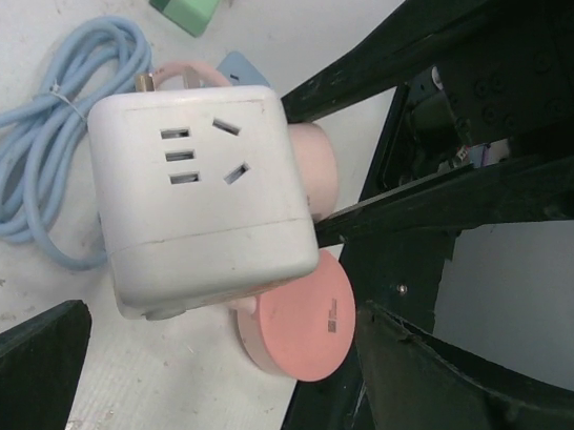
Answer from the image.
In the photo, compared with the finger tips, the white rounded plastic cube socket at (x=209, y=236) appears higher.
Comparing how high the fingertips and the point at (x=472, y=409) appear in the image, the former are higher.
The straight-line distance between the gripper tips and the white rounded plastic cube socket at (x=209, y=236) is 3.8 cm.
